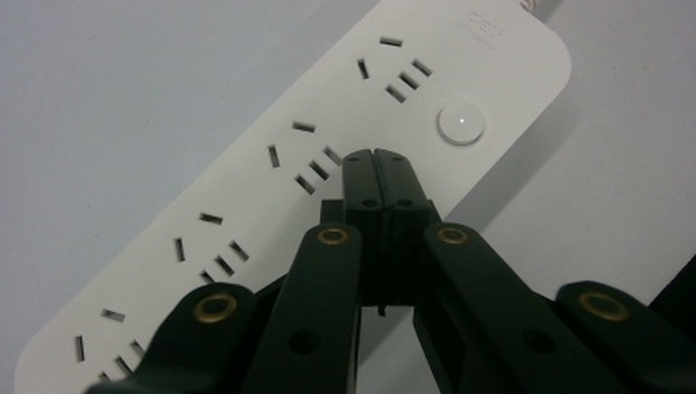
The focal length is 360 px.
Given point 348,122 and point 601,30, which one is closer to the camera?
point 348,122

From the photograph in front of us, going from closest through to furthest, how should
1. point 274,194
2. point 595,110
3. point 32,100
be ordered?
point 274,194
point 595,110
point 32,100

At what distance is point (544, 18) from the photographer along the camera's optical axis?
151 millimetres

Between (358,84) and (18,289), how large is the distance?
0.16 metres

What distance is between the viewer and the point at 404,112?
0.12 m

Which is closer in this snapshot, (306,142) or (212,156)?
(306,142)

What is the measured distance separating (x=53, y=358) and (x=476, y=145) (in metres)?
0.15

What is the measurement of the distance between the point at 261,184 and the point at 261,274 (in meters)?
0.03

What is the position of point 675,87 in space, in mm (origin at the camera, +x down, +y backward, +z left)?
(-43, -141, -131)

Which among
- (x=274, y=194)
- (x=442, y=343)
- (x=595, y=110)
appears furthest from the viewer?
(x=595, y=110)

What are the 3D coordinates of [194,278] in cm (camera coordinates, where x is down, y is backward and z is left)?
(2.5, -11.0, 4.7)

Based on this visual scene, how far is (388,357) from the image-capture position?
128mm

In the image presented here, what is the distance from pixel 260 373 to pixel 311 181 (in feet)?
0.24

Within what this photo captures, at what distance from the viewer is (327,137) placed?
0.12 meters

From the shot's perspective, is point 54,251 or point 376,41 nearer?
point 376,41

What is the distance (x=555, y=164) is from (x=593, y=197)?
1.8cm

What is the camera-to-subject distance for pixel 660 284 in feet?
0.41

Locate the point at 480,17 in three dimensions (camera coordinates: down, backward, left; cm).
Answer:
(-6.1, -12.0, -4.6)

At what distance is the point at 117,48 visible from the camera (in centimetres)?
16.6

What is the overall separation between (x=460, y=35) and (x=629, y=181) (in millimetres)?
87

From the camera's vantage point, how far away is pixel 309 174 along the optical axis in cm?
11.4

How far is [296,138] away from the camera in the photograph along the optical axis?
4.58 inches

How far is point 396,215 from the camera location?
8.0 centimetres
